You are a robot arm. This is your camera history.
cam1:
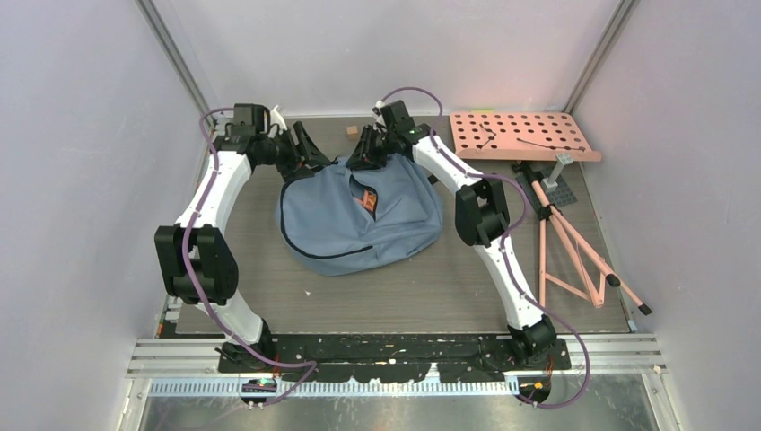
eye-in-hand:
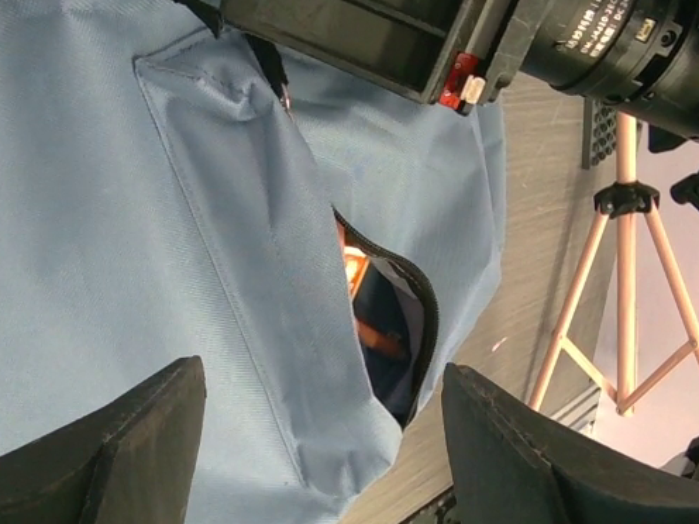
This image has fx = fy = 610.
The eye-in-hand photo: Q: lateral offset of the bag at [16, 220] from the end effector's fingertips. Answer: Maybe 10.2 centimeters to the left.
